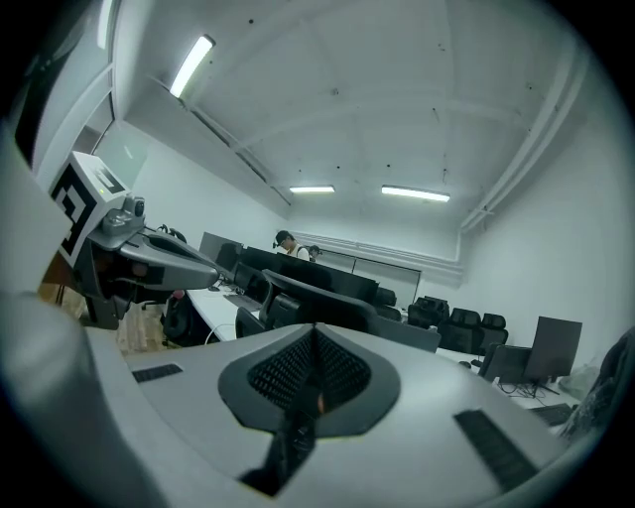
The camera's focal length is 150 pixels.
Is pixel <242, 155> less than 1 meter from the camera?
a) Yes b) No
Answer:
b
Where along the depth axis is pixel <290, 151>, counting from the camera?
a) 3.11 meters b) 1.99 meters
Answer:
a
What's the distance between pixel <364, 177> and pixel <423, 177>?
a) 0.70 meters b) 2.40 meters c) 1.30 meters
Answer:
c
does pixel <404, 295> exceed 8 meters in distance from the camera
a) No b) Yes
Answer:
a
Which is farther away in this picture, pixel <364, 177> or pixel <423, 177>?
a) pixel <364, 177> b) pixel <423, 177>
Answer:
a
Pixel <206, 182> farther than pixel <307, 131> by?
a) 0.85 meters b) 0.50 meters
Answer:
b
